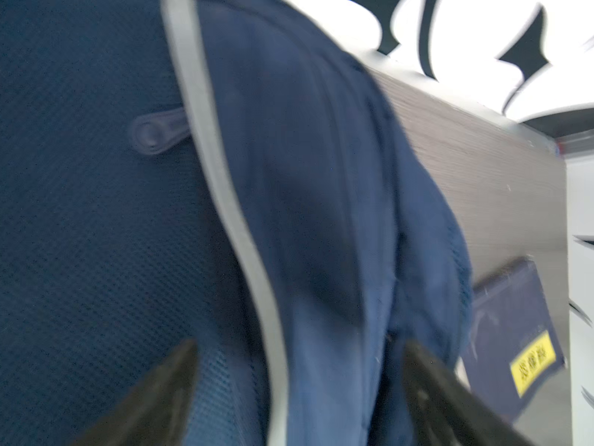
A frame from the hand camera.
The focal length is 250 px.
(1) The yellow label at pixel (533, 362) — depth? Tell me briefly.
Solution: About 31.2 centimetres.
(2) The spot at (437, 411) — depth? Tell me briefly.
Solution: About 7.4 centimetres.
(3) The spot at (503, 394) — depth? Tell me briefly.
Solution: About 27.9 centimetres.
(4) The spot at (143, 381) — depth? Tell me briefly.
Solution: About 7.1 centimetres.
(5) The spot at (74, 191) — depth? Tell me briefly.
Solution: About 8.6 centimetres.
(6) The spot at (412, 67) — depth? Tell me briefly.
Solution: About 28.6 centimetres.
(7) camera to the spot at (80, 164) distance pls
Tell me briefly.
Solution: 8.8 centimetres, roughly.
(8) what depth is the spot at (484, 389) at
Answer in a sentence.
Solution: It's 26.5 centimetres away.
